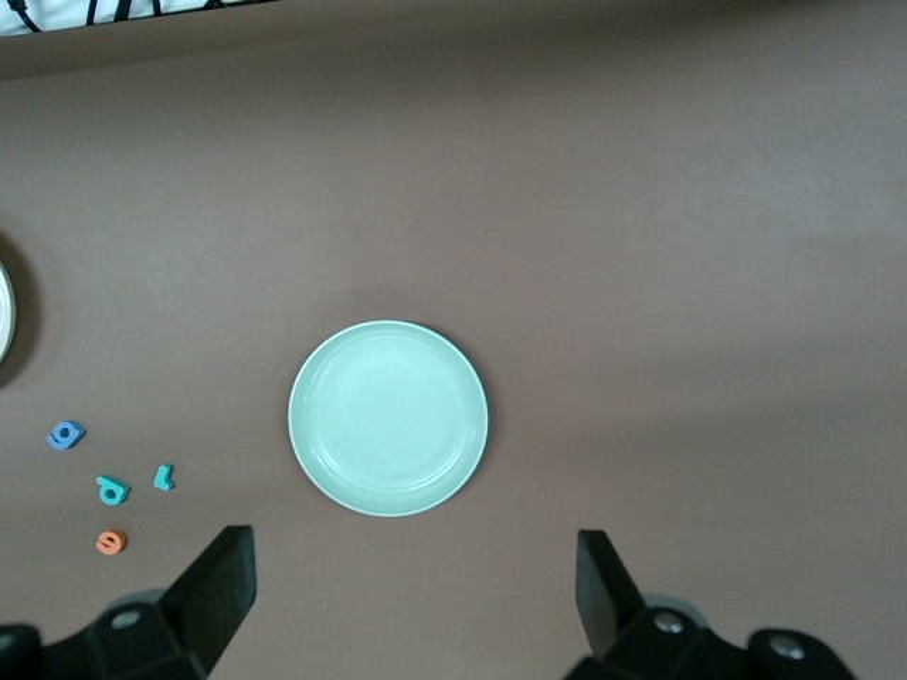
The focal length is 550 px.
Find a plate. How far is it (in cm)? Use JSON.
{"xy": [389, 407], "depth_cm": 56.5}
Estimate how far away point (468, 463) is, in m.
0.555
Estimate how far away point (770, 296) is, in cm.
55.2
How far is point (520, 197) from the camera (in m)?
0.547
